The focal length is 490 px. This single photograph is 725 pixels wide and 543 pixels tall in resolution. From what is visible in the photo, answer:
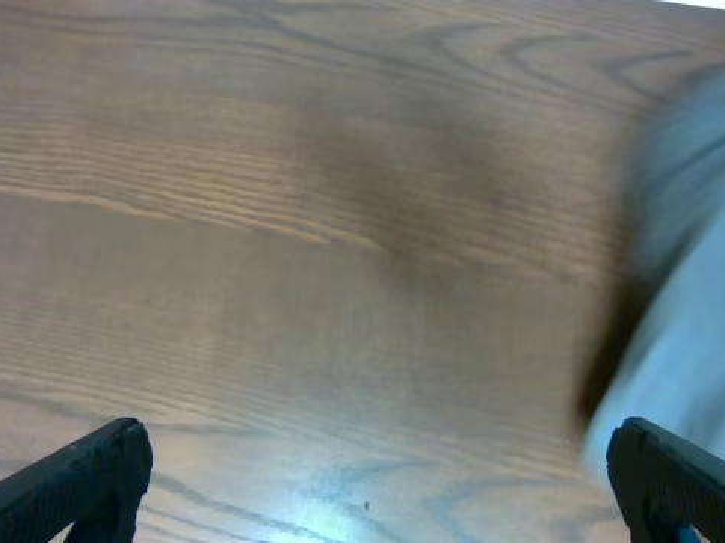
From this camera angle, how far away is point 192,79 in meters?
0.536

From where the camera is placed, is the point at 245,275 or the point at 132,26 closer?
the point at 245,275

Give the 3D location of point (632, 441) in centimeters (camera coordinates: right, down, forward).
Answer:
(4.9, 3.1, 8.7)

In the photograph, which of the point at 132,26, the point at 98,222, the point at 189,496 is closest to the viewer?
the point at 189,496

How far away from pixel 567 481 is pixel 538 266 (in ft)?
0.642

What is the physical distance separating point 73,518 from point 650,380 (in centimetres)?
47.0

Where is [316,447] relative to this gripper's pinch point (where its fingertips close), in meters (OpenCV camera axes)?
(-0.043, 0.122, 0.340)

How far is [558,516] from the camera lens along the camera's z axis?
411 mm

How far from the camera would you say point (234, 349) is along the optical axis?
459 mm

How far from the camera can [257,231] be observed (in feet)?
1.601

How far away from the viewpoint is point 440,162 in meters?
0.501

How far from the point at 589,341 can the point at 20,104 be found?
63.3 centimetres

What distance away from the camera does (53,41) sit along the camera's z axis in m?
0.555

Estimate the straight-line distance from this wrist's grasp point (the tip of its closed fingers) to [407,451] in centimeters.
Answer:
36.0

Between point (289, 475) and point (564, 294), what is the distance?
30.2 centimetres

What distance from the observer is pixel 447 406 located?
0.439 metres

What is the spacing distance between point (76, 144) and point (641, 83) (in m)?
0.605

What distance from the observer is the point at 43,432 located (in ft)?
1.466

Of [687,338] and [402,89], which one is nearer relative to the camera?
[687,338]

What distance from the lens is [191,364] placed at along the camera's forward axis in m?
0.457

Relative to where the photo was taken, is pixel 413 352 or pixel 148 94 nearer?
pixel 413 352

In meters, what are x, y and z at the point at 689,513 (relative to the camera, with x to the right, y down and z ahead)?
(0.050, 0.037, 0.072)

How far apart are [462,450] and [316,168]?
0.306 meters

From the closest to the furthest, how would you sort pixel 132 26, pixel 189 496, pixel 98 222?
pixel 189 496 → pixel 98 222 → pixel 132 26

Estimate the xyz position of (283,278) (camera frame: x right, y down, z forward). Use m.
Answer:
(-0.076, 0.007, 0.475)

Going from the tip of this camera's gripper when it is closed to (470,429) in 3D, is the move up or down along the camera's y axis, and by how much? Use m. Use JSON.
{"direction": "down", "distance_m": 0.107}

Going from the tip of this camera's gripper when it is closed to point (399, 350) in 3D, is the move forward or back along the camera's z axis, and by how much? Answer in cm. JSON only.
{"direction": "forward", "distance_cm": 35.8}
